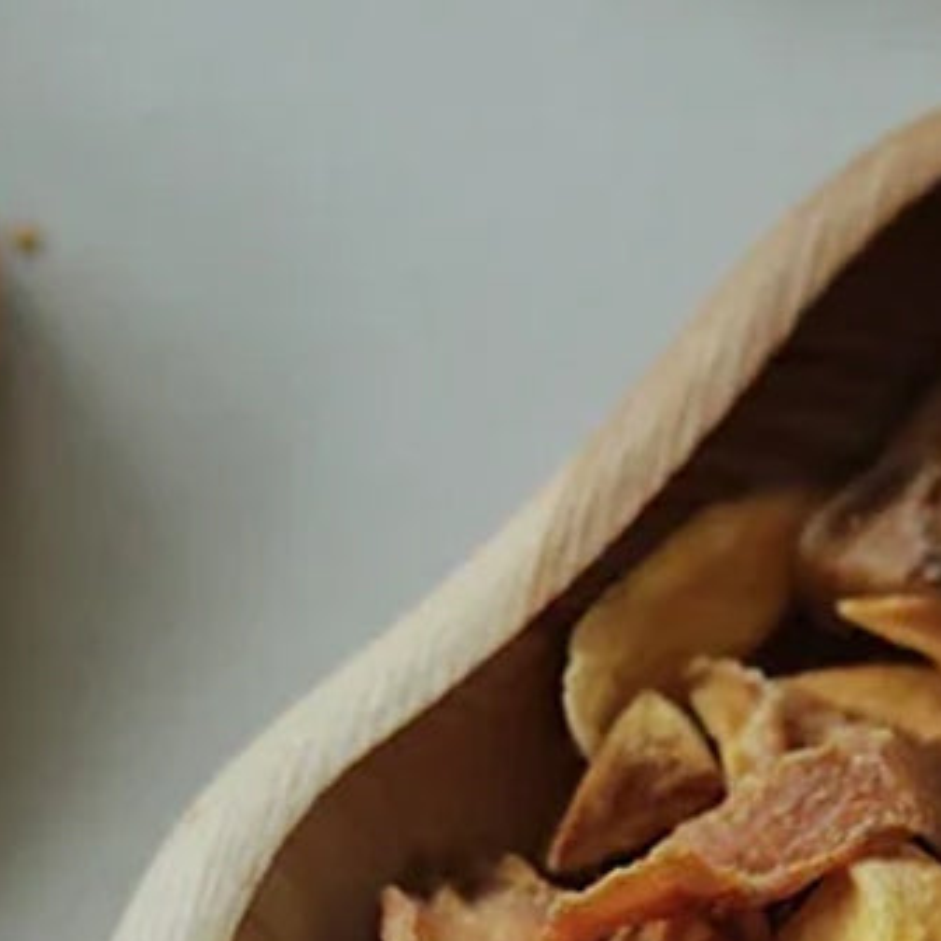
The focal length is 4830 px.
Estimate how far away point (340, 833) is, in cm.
42.1
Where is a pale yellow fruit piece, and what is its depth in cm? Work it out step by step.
Pixel: (684, 606)
Edges: (564, 712), (810, 497)
Size in pixels = sqrt((810 - 564)**2 + (712 - 497)**2) = 327 px
Real size ~ 3.0 cm
Distance = focal length * real size / size in pixels = 4830 * 3.0 / 327 = 44.3 cm
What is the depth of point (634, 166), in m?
0.492
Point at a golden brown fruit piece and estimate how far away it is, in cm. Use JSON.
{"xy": [791, 835], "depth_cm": 41.5}
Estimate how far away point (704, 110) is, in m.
0.496
